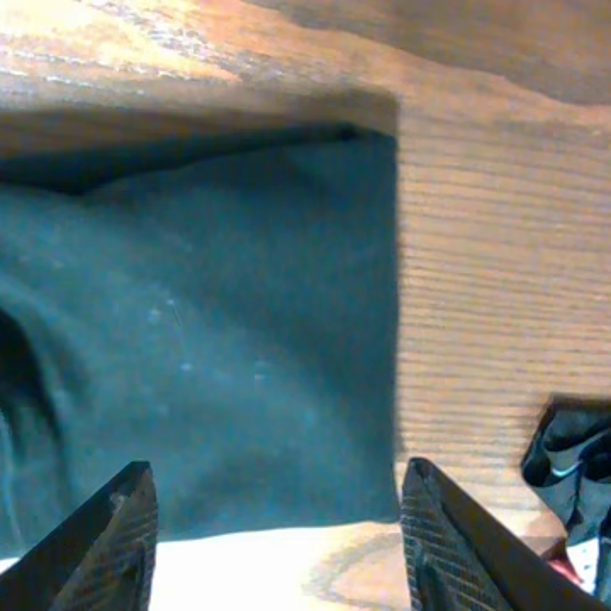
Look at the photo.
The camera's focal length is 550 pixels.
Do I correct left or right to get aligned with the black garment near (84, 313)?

With the gripper as reference, the black garment near (84, 313) sits to the left.

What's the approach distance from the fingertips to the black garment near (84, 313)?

The remaining forward travel before the fingers are even with the black garment near (84, 313) is 9.7 centimetres.

